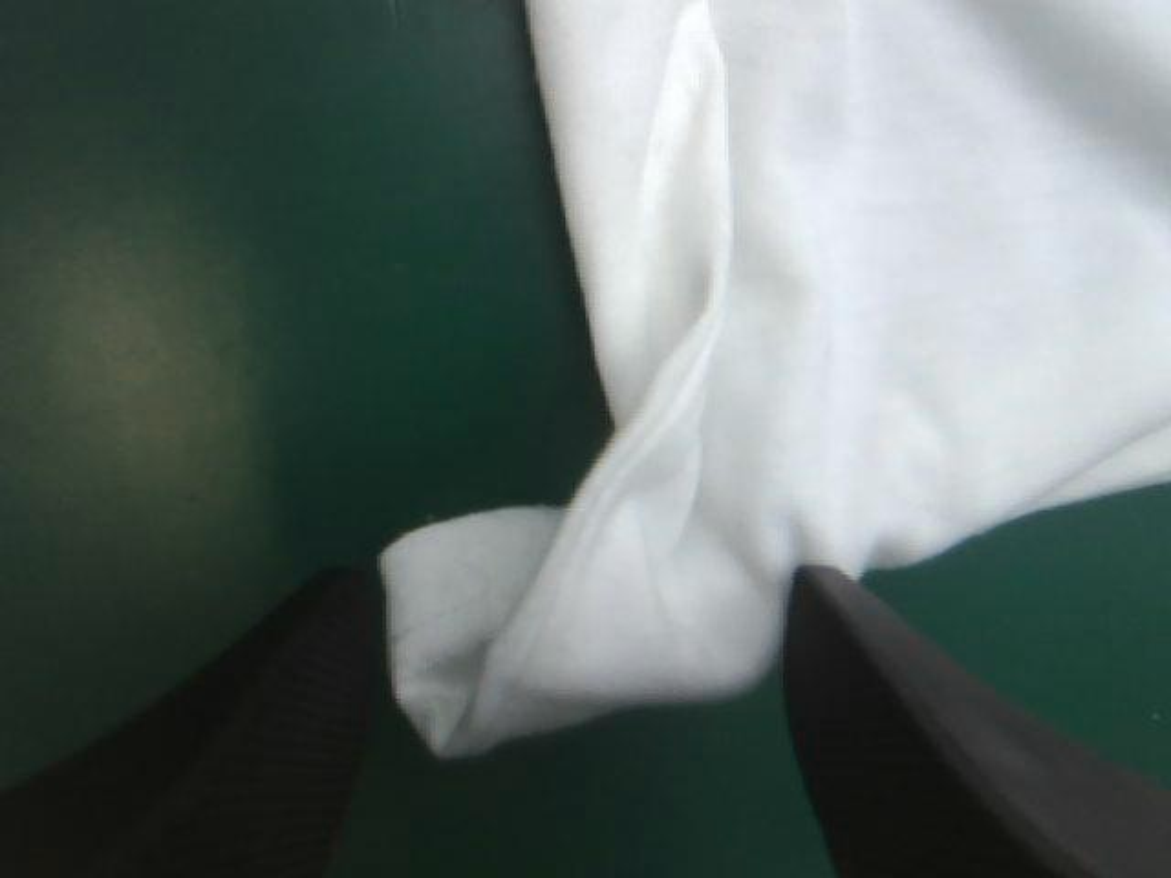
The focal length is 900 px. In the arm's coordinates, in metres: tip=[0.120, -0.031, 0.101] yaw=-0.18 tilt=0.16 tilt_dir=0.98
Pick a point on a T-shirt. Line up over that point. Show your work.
T-shirt: at (602, 624)
Going straight down, the gripper lands at: (590, 631)
Gap right in the image ≈ 0.001 m
Gap up in the image ≈ 0.003 m
Image right, in the arm's axes = (cos(yaw), sin(yaw)) = (cos(-0.18), sin(-0.18)) = (0.984, -0.179)
Image up, in the arm's axes = (-sin(yaw), cos(yaw)) = (0.179, 0.984)
Move = gap right × image right + gap up × image up = 0.001 × (0.984, -0.179) + 0.003 × (0.179, 0.984) = (0.002, 0.003) m
New position = tip + move = (0.120, -0.031) + (0.002, 0.003) = (0.122, -0.028) m
Length of the move = √(0.002² + 0.003²) = 0.004 m
Lined up to begin with (within 0.02 m)? 0.004 < 0.02, so yes
